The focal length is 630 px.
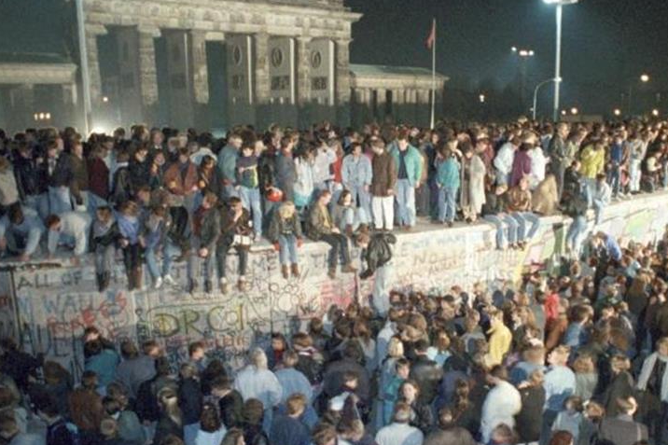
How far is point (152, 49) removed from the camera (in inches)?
1283

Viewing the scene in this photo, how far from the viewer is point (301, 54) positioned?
126 feet

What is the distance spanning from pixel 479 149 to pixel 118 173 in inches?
264

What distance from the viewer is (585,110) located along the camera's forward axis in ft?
215

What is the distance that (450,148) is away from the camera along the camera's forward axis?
11955 mm

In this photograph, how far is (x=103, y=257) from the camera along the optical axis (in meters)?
9.43

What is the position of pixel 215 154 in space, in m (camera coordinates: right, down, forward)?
(-2.23, -1.27, 11.68)

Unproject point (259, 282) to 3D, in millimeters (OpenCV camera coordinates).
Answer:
(-1243, 999, 10448)

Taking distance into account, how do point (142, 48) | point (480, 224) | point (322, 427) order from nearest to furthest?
point (322, 427) < point (480, 224) < point (142, 48)

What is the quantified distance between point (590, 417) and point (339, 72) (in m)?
35.7

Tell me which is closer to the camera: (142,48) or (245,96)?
(142,48)

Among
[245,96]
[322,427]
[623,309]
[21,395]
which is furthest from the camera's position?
[245,96]

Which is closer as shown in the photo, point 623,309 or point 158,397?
point 158,397

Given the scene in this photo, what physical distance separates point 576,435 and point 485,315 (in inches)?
121

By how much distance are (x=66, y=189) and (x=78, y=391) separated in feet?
13.9

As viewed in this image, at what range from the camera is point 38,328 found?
30.5 ft

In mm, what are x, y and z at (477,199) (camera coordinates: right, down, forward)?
(2803, -457, 12377)

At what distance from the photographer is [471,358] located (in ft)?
26.3

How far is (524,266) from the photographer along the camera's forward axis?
1287 cm

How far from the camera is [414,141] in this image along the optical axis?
13.0 meters

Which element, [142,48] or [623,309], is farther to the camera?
[142,48]

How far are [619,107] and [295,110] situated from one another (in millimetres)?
39085

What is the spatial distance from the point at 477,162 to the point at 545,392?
592 centimetres
